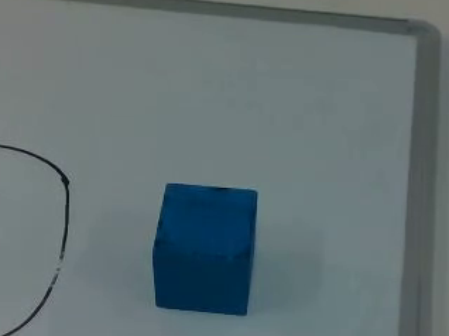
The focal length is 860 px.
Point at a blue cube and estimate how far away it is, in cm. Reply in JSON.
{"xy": [204, 247], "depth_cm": 43.4}
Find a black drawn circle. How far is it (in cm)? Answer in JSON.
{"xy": [65, 184], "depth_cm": 53.7}
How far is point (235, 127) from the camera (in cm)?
57.0
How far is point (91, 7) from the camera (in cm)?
66.1
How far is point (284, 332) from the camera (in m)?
0.46
